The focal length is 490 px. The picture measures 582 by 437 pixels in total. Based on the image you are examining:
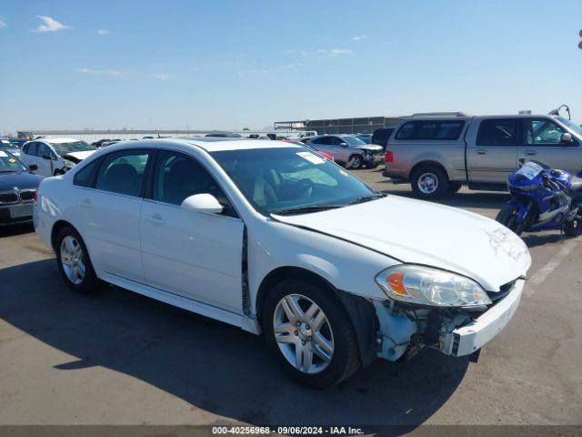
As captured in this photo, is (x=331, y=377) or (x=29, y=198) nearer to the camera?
(x=331, y=377)

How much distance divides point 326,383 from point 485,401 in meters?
0.99

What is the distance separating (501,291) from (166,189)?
2.69m

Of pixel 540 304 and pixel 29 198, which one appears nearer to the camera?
pixel 540 304

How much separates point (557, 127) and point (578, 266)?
545 cm

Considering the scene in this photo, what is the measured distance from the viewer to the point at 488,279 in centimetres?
294

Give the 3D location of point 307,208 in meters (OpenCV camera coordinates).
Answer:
(0.13, -0.08, 3.67)

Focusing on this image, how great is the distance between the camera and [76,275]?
16.6 ft

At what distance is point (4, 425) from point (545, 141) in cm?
1072

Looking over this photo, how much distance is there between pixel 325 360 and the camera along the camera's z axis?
3.11 metres

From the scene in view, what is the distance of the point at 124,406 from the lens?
10.1 feet

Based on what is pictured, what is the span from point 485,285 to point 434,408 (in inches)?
32.1

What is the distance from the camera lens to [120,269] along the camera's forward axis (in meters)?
4.49

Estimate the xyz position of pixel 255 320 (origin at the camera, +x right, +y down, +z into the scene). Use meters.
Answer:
(-0.25, 0.72, 3.45)

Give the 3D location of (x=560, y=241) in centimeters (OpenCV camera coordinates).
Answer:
(400, 34, 723)

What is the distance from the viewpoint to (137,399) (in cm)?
314

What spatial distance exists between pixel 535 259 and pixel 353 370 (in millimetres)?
4303

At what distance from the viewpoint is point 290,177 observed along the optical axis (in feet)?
13.4

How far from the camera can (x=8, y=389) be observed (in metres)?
3.33

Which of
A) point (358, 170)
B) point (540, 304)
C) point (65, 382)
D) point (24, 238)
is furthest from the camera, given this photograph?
point (358, 170)

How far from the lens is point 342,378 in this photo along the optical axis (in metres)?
3.00

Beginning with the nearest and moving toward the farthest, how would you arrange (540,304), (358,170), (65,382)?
(65,382), (540,304), (358,170)

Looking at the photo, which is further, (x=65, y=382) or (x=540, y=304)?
(x=540, y=304)
